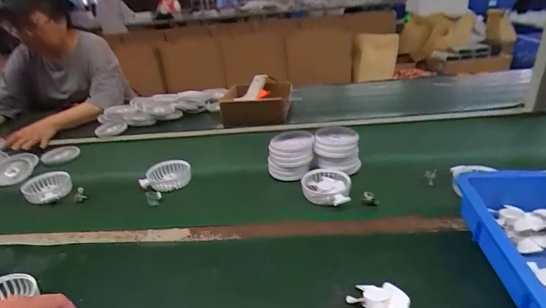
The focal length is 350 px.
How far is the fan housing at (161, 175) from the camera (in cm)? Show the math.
Edge pixels: (138, 181), (191, 170)
True size ≈ 11.9 cm
Apparent size = √((191 − 138)² + (181 − 170)²) = 54 px
Distance = focal length × true size / apparent size = 350 × 11.9 / 54 = 77.1 cm
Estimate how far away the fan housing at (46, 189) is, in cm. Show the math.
Edge pixels: (23, 196), (72, 179)
True size ≈ 11.3 cm
Apparent size = √((72 − 23)² + (196 − 179)²) = 52 px
Distance = focal length × true size / apparent size = 350 × 11.3 / 52 = 76.1 cm
